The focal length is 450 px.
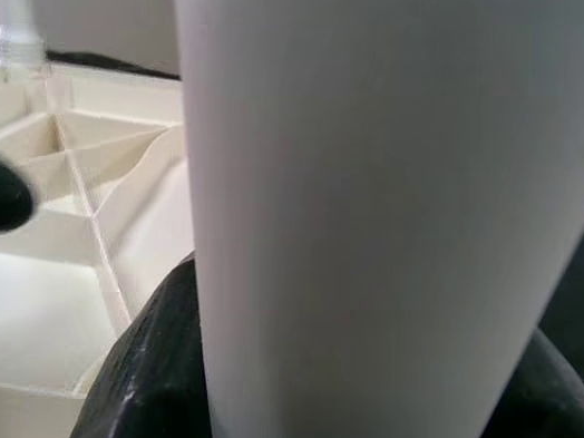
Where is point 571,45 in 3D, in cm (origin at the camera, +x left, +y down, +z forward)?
(-2.7, -1.7, 4.5)

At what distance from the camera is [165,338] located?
0.200ft

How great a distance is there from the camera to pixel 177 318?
0.209ft

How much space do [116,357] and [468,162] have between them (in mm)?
51

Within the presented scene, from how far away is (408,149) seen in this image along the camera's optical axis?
0.049 m

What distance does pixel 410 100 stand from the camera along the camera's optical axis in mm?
47

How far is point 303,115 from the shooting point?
0.049 metres

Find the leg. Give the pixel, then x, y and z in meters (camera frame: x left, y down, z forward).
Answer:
[390, 221], at (-0.011, 0.000, 0.052)

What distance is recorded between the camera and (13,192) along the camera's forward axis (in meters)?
0.125

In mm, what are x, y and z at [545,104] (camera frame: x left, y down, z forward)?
(-26, -12, 47)

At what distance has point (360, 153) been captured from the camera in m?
0.050

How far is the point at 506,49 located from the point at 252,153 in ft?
0.093

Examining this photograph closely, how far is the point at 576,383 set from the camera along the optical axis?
2.48 inches
